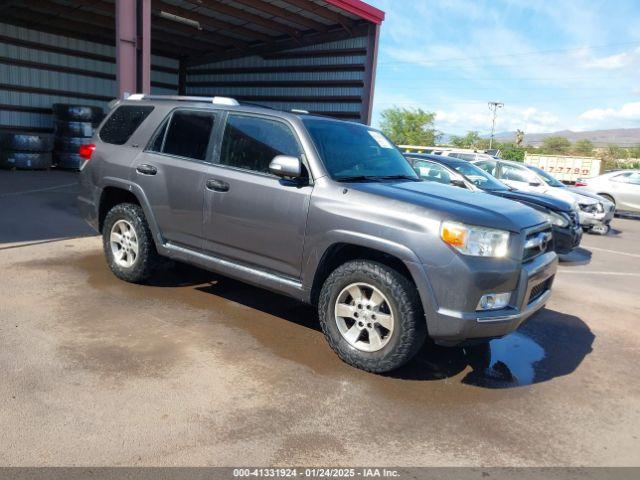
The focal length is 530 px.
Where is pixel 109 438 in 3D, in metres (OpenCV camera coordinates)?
(-1.14, 1.07, 2.88)

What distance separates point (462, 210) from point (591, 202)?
976 cm

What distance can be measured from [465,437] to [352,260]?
4.82 feet

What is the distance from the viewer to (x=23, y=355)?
379 cm

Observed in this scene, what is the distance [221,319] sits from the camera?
480cm

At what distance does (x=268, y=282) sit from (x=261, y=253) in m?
0.25

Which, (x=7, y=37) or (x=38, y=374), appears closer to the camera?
(x=38, y=374)

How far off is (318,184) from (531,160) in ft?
133

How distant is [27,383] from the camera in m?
3.40

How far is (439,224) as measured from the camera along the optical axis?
3572 millimetres

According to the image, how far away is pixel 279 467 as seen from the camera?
2754 mm

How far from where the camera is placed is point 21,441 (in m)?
2.79

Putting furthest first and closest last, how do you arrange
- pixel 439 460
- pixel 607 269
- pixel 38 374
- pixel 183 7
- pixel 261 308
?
1. pixel 183 7
2. pixel 607 269
3. pixel 261 308
4. pixel 38 374
5. pixel 439 460

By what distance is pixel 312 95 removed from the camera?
18656 millimetres

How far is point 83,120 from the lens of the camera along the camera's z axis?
17.1m

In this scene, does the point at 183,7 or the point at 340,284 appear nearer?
the point at 340,284

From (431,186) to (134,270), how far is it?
10.1 ft

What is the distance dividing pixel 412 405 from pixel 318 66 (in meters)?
16.3

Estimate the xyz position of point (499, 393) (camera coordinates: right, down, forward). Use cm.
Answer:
(128, 110, 382)

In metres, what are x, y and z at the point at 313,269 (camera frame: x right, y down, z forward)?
(-0.05, 0.23, 4.09)

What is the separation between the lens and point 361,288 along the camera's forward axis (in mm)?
3932

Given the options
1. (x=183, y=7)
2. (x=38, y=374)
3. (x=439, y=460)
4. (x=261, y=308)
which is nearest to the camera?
(x=439, y=460)

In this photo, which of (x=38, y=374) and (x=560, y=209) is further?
(x=560, y=209)
